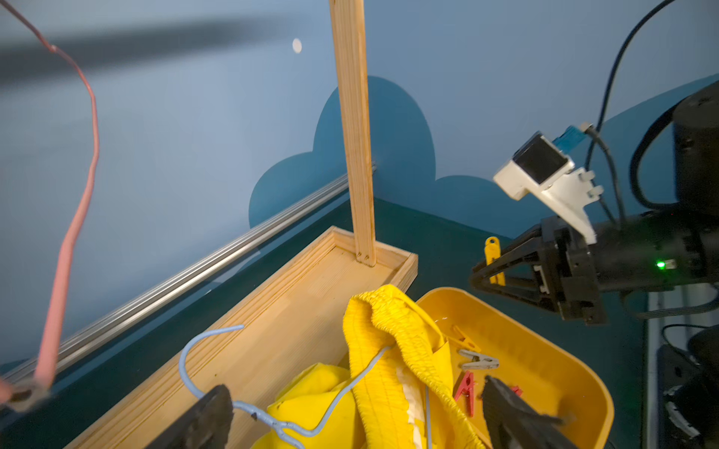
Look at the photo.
If x were measured leftward from the right edge, which of the yellow clothespin at [493, 251] and the image centre would have the higher x, the centre or the object? the centre
Turning the image 90 degrees clockwise, in which half would the yellow clothespin at [493, 251] land, bottom or top? bottom
